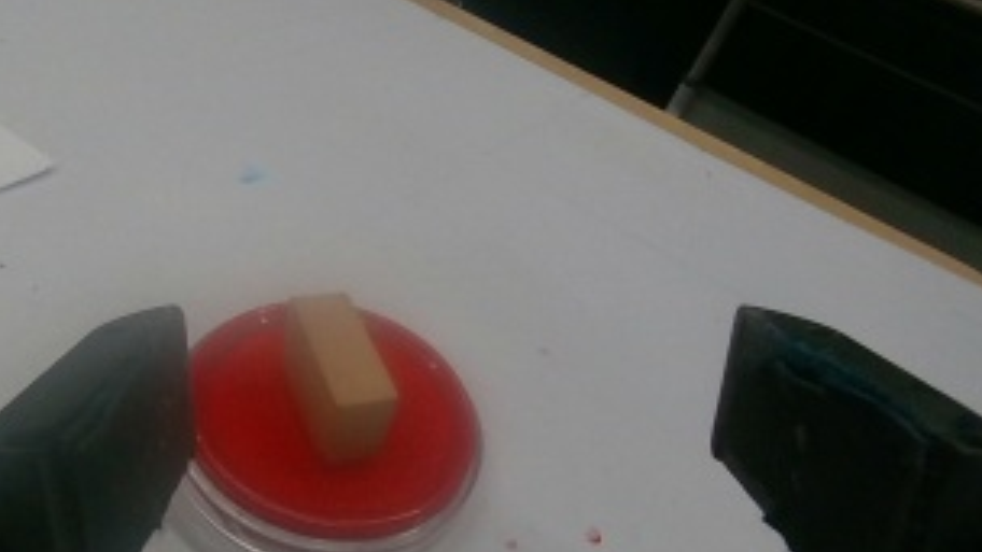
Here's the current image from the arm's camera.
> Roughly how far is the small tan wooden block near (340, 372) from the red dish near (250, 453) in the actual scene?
3 cm
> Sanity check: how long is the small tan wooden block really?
4 cm
